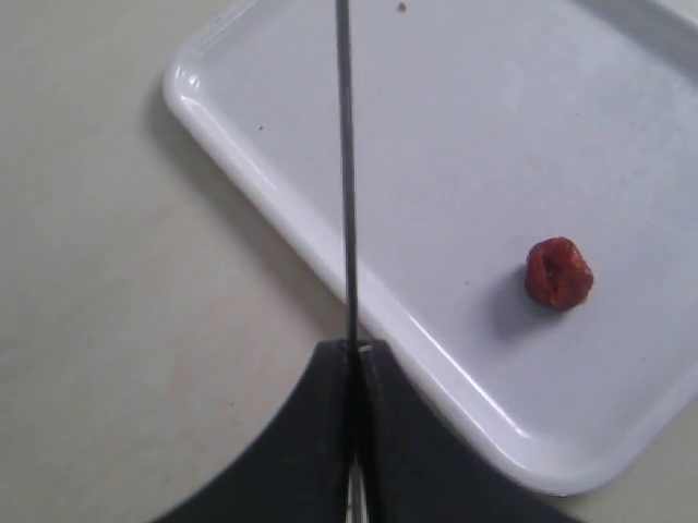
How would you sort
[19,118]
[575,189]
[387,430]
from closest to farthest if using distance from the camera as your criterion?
[387,430] → [575,189] → [19,118]

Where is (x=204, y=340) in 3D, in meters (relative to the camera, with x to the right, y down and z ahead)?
(-0.060, 0.043, 0.225)

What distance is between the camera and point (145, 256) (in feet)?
0.796

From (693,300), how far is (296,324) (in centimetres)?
15.2

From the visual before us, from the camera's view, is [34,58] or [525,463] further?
[34,58]

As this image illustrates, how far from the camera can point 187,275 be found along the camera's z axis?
23.7 cm

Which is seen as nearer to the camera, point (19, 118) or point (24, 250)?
point (24, 250)

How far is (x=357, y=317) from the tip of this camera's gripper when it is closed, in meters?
0.098

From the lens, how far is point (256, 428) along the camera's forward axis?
210 millimetres

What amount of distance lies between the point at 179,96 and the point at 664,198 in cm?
21.9

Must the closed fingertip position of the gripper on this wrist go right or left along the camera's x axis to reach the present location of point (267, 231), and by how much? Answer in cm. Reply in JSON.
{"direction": "left", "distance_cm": 3.7}

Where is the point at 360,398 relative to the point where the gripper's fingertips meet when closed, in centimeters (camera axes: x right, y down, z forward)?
(0.1, -0.2, -1.8)

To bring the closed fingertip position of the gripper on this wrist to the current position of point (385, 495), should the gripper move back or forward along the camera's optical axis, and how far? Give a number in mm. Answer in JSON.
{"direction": "back", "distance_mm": 56}

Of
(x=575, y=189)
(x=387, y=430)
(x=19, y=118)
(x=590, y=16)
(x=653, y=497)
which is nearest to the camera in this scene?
(x=387, y=430)

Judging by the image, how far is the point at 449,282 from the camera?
0.219m

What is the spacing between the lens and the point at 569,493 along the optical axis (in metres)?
0.188

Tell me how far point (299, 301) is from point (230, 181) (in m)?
0.067

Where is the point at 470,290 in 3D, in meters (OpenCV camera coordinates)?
(0.050, 0.021, 0.217)

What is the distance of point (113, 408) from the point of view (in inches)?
8.72

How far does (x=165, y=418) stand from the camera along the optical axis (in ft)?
0.712

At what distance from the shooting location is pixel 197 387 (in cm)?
21.9

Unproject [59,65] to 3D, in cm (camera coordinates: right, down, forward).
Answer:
(-15.3, -9.1, 28.9)

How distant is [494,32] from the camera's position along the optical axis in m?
0.255

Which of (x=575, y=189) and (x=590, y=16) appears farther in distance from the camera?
(x=590, y=16)

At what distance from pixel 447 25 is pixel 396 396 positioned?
0.711 ft

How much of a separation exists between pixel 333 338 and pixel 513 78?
142 mm

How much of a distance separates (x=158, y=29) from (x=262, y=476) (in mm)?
275
